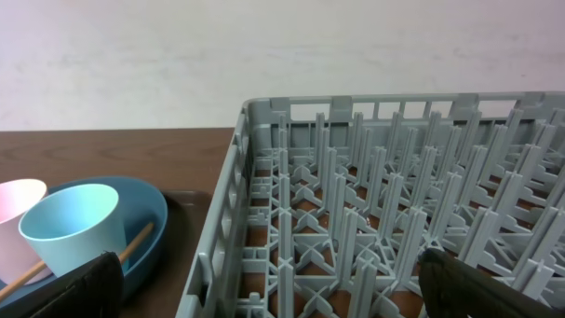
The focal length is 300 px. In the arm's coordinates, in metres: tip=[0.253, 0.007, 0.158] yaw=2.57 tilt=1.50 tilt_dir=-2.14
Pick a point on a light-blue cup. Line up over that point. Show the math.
Light-blue cup: pixel (86, 232)
Where the gripper would land: below the picture
Gap right in the picture ≈ -0.146 m
Gap up in the picture ≈ 0.114 m
Picture right, in the arm's axes = (cos(yaw), sin(yaw)) = (cos(2.57), sin(2.57)) = (-0.841, 0.541)
Picture up, in the arm's axes = (-sin(yaw), cos(yaw)) = (-0.541, -0.841)
Move = gap right * picture right + gap up * picture up = -0.146 * (-0.841, 0.541) + 0.114 * (-0.541, -0.841) = (0.061, -0.175) m
New position = tip + move = (0.253, 0.007) + (0.061, -0.175) = (0.314, -0.168) m
Distance to move = sqrt(0.061^2 + (-0.175)^2) = 0.185 m
Lined up before moving (within 0.02 m)? 0.185 >= 0.02, so no
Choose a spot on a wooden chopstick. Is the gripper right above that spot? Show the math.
Wooden chopstick: pixel (16, 284)
Where the gripper would land: below the picture
Gap right in the picture ≈ -0.212 m
Gap up in the picture ≈ 0.100 m
Picture right, in the arm's axes = (cos(yaw), sin(yaw)) = (cos(2.57), sin(2.57)) = (-0.841, 0.541)
Picture up, in the arm's axes = (-sin(yaw), cos(yaw)) = (-0.541, -0.841)
Move = gap right * picture right + gap up * picture up = -0.212 * (-0.841, 0.541) + 0.100 * (-0.541, -0.841) = (0.124, -0.199) m
New position = tip + move = (0.253, 0.007) + (0.124, -0.199) = (0.377, -0.192) m
Distance to move = sqrt(0.124^2 + (-0.199)^2) = 0.234 m
Lined up (within 0.02 m)? 0.234 >= 0.02, so no
